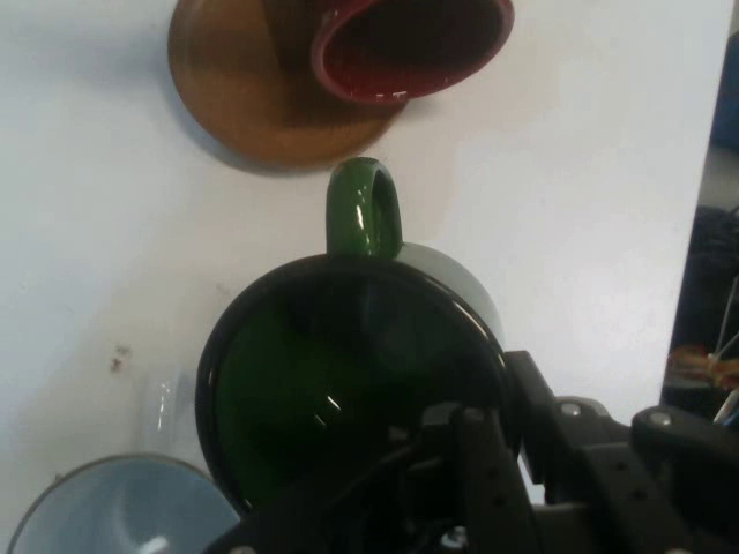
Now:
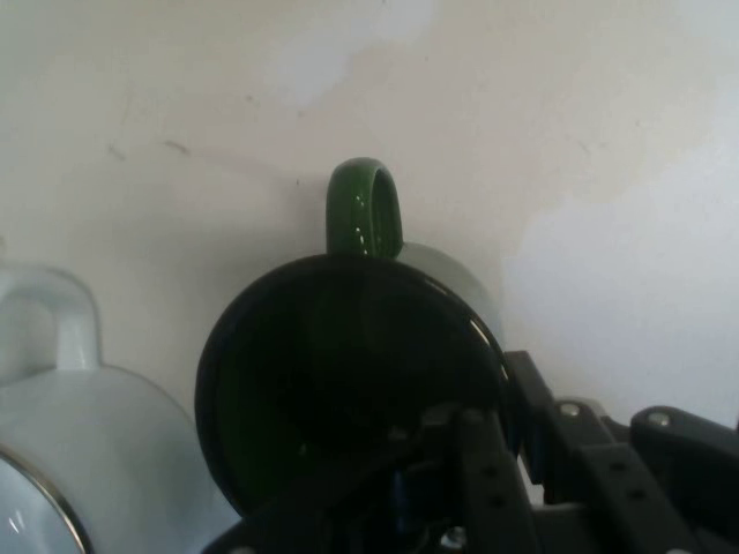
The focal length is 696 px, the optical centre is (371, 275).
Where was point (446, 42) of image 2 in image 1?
[454, 219]
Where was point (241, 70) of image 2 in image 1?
[318, 232]
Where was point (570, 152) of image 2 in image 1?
[535, 290]
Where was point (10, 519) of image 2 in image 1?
out of view
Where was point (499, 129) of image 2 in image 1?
[489, 274]
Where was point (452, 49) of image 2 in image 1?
[457, 223]
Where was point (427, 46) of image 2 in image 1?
[442, 221]
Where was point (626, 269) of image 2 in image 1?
[574, 366]
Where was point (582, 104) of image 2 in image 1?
[540, 260]
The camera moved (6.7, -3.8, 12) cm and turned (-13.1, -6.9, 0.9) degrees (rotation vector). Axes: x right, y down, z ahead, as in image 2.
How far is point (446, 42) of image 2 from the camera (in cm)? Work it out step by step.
Match in image 1: (454, 219)
Lens distortion: small
Corrected for the turn = (454, 219) rotated by (13.1, 6.9, -0.9) degrees = (545, 47)
Shift in x = 545 - 446 = 99 px
Pixels from centre = 545 - 371 = 174 px
Depth = (focal length * move right - pixels from centre * move ahead) / shift = (696 * 6.7 - 174 * 12) / 99 = (4663.2 - 2088) / 99 = 2575.2 / 99 = 26.0 cm
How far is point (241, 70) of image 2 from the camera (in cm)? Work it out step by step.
Match in image 1: (318, 232)
Lens distortion: small
Corrected for the turn = (318, 232) rotated by (13.1, 6.9, -0.9) degrees = (400, 67)
Shift in x = 400 - 241 = 159 px
Pixels from centre = 400 - 371 = 29 px
Depth = (focal length * move right - pixels from centre * move ahead) / shift = (696 * 6.7 - 29 * 12) / 159 = (4663.2 - 348) / 159 = 4315.2 / 159 = 27.1 cm
